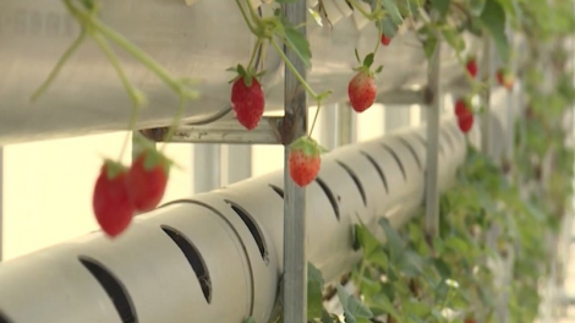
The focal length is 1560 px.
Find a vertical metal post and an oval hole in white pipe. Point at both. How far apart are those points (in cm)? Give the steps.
Vertical metal post: pixel (432, 142), depth ≈ 191.6 cm
Oval hole in white pipe: pixel (192, 259), depth ≈ 112.7 cm
Gap across the image ≈ 26.4 cm
Depth gap = 191.6 - 112.7 = 78.9 cm
Distance = √(gap across the image² + depth gap²) = √(26.4² + 78.9²) = 83.2 cm
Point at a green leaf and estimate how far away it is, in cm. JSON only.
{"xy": [295, 40], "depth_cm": 104.3}
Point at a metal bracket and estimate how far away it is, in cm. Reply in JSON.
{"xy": [224, 132], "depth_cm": 124.1}
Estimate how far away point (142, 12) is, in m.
0.948
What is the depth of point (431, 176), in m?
1.908
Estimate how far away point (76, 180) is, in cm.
177.2
